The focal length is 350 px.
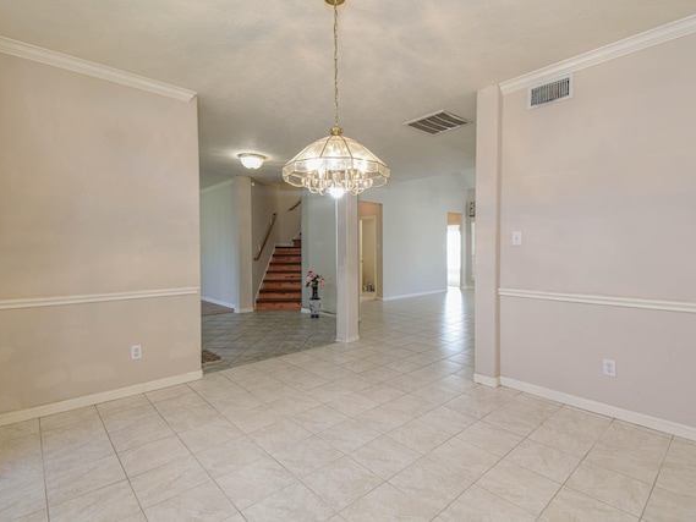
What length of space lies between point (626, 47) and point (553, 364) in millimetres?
2439

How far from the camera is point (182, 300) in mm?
3356

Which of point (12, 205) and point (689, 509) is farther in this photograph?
point (12, 205)

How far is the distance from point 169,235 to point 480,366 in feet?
10.3

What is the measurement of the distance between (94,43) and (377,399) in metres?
3.42

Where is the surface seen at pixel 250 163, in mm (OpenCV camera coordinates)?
(-1480, -1490, 5399)

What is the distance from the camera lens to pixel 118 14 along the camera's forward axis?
2.23 metres

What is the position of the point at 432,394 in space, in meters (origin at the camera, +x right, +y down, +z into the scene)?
(0.74, 1.17, 3.02)

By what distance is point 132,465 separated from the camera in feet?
6.91

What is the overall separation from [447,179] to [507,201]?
25.1ft

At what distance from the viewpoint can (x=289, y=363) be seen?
3916 mm

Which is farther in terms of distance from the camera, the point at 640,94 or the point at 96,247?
the point at 96,247

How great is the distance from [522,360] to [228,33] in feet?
11.3

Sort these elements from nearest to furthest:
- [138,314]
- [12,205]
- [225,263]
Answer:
[12,205], [138,314], [225,263]

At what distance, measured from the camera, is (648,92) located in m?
2.33

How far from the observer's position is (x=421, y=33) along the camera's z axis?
91.2 inches

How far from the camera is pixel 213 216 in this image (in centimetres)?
829

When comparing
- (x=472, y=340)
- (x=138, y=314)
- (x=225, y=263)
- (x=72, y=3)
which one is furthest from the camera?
(x=225, y=263)

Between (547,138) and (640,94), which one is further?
(547,138)

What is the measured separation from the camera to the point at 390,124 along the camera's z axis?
4.04 meters

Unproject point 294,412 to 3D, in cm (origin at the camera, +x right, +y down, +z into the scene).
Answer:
(-41, 118, 273)

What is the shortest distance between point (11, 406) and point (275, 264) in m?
6.30

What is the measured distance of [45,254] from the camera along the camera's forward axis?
9.00ft
